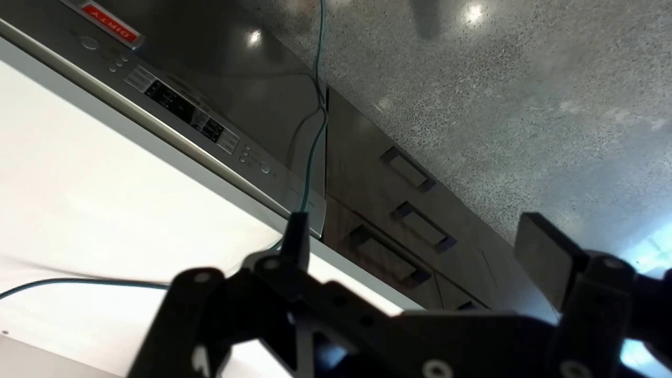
the camera and the small round silver button at 265,167 less than 10 inches apart? (Y/N)
N
the camera and the spot at pixel 629,88 less than 100 inches apart? (Y/N)
Y
the camera and the spot at pixel 642,82 less than 100 inches apart? (Y/N)
Y
the camera and the spot at pixel 637,231 less than 40 inches apart? (Y/N)
N
the camera and the spot at pixel 159,112 less than 40 inches apart? (Y/N)
Y
the camera and the spot at pixel 145,54 less than 34 inches apart? (Y/N)
Y
